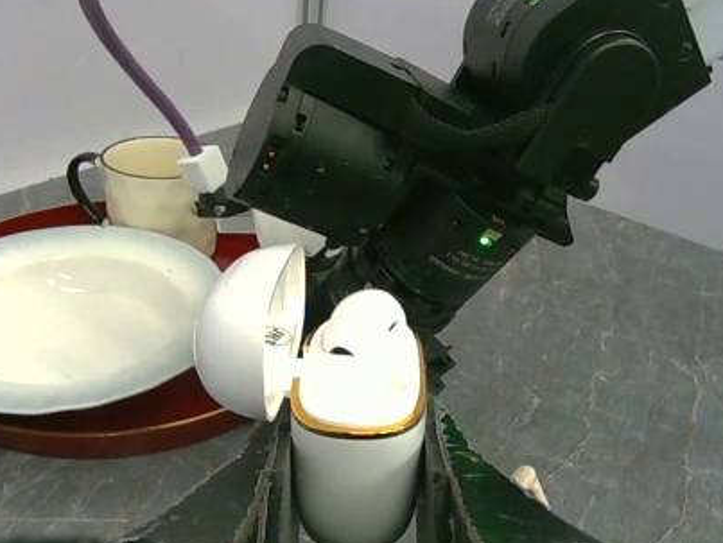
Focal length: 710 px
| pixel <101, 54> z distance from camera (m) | 0.753 |
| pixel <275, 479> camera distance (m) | 0.100 |
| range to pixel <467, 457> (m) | 0.110 |
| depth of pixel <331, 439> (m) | 0.105 |
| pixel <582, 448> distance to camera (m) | 0.447 |
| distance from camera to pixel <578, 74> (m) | 0.233 |
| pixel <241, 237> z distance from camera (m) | 0.626 |
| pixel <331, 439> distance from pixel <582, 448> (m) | 0.384 |
